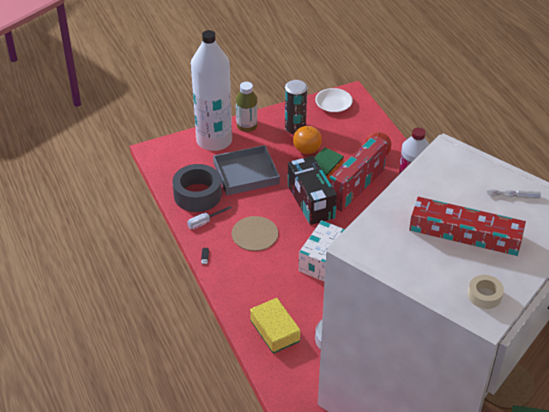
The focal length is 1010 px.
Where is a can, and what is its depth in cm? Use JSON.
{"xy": [295, 106], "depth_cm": 242.9}
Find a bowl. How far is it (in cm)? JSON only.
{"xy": [334, 99], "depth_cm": 258.6}
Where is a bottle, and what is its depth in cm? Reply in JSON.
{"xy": [246, 108], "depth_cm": 245.1}
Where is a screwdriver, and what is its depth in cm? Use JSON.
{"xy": [203, 219], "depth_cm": 226.5}
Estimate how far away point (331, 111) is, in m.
2.533
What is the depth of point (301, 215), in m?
2.300
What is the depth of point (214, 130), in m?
2.410
